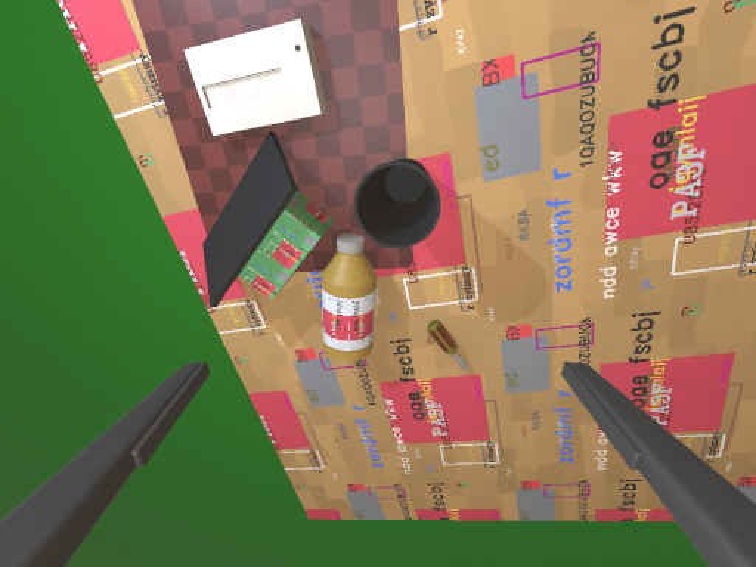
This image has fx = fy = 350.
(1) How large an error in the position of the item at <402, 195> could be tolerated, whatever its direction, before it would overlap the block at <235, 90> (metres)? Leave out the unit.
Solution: 0.08
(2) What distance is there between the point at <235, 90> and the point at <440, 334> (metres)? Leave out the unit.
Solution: 0.35
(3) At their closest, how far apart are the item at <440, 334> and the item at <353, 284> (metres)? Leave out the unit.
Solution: 0.07
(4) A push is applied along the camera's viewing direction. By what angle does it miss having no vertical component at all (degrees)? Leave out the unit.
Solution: 63
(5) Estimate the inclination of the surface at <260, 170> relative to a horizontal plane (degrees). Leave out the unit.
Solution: 51
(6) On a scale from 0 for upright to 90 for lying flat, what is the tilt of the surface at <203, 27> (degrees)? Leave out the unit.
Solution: 90
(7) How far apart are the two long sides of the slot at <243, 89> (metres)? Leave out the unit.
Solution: 0.02
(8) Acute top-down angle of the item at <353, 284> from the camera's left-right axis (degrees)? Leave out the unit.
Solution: 87
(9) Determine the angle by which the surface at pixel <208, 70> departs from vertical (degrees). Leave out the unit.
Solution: 90
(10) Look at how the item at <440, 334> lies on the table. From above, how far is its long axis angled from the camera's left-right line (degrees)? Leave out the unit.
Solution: 53
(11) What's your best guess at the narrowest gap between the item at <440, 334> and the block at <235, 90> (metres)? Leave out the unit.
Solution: 0.27
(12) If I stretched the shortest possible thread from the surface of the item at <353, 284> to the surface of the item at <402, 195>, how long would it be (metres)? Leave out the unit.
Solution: 0.04
